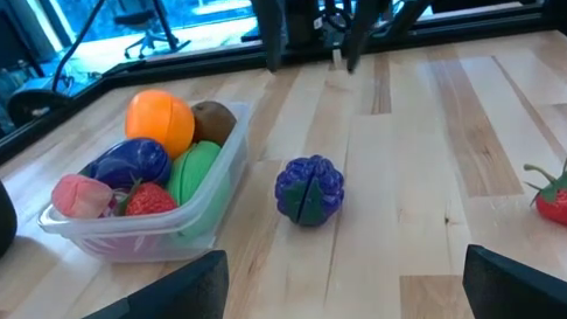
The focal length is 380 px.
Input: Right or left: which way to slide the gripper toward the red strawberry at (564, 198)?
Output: Looks like right.
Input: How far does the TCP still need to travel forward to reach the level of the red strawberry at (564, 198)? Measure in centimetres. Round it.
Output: Roughly 12 centimeters.
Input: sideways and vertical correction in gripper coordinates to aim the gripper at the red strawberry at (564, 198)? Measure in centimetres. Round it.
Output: Move 14 centimeters right and 2 centimeters down.
